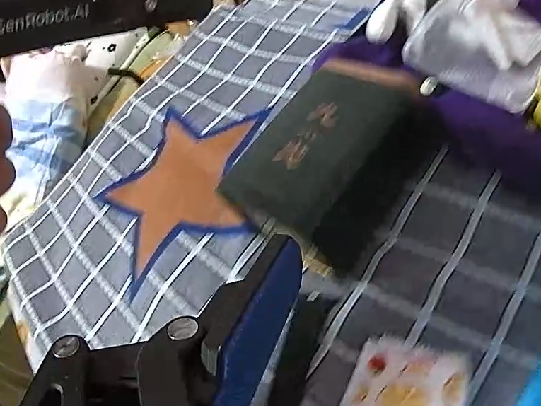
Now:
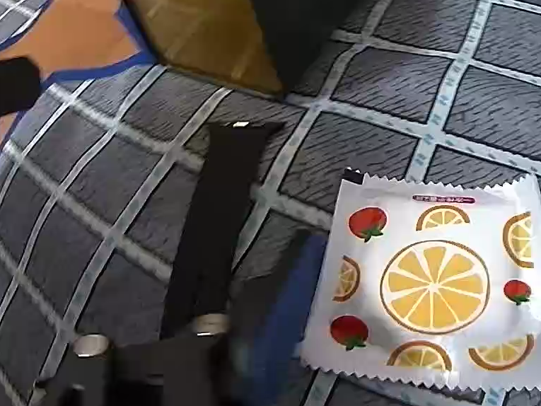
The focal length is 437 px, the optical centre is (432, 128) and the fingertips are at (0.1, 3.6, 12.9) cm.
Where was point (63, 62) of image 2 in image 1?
[185, 213]
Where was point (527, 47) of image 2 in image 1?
[499, 253]
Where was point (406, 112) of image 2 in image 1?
[412, 298]
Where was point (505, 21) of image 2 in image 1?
[488, 231]
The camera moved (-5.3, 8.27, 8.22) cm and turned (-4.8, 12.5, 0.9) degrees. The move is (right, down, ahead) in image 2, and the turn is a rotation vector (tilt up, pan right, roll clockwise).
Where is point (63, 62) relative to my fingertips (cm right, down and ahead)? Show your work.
Match in image 1: (185, 213)
Lens distortion: too large to triangulate
Depth ≈ 17.1 cm
Right of the camera ≈ -20.0 cm
Down from the camera ≈ -3.6 cm
From the fingertips = (right, down, depth) - fingertips = (-20.0, -3.6, 17.1) - (0.1, 3.6, 12.9) = (-20.1, -7.2, 4.2) cm
Between the fingers? no
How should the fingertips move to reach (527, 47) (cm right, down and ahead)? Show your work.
Match in image 1: (499, 253)
Lens distortion: small
Without the rotation = (499, 253) rotated by (4.8, -12.5, -0.9) degrees = (404, 213)
Shift in y = 213 - 47 = 166 px
Pixels from centre = 213 - 128 = 85 px
Depth = (focal length × move down - pixels from centre × move ahead) / shift = (437 × 8.27 - 85 × 8.22) / 166 = (3613.99 - 698.7) / 166 = 2915.29 / 166 = 17.6 cm
Right of the camera = (x - centre x) × depth / focal length = (527 - 432) × 17.6 / 437 = 3.8 cm
Down from the camera = (y - centre y) × depth / focal length = (47 - 128) × 17.6 / 437 = -3.3 cm
From the fingertips = (right, down, depth) - fingertips = (3.8, -3.3, 17.6) - (0.1, 3.6, 12.9) = (3.7, -6.9, 4.7) cm
Between the fingers? no
